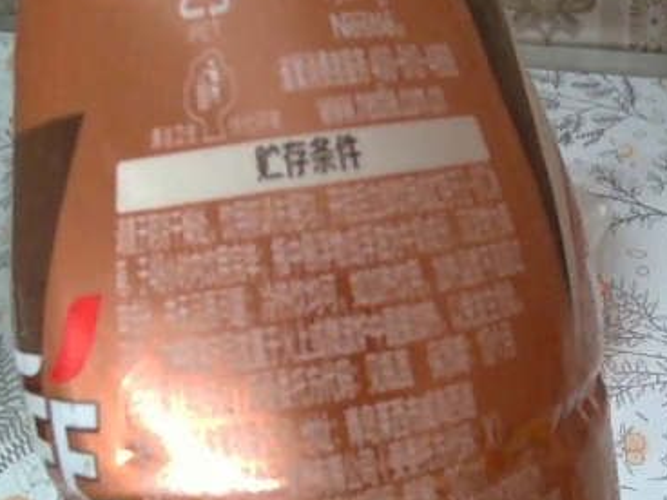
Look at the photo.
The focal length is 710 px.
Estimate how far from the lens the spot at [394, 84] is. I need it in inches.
2.5 in, roughly.

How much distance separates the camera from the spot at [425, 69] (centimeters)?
Its depth is about 6.4 cm.

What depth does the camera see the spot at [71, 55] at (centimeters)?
It's roughly 6.5 cm from the lens.

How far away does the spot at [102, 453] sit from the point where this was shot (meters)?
About 0.059 m from the camera.

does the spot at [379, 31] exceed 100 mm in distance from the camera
Nope

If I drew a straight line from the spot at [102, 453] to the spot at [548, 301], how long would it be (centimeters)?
About 4.0 cm.

